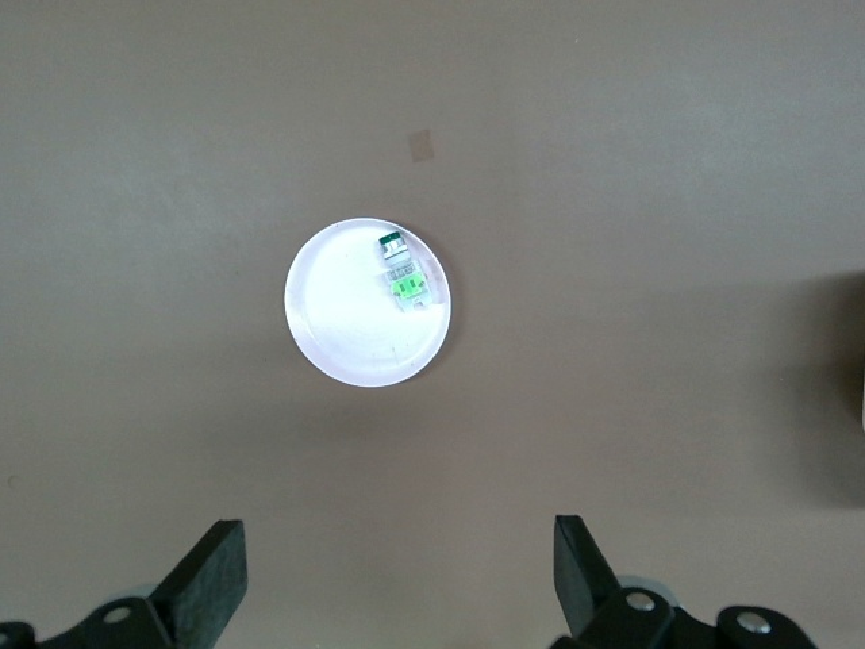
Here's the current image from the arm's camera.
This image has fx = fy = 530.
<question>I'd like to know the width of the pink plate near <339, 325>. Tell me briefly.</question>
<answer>The real-world width of the pink plate near <339, 325> is close to 0.185 metres.</answer>
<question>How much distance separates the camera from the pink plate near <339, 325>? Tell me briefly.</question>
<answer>The pink plate near <339, 325> has a depth from the camera of 0.591 metres.</answer>
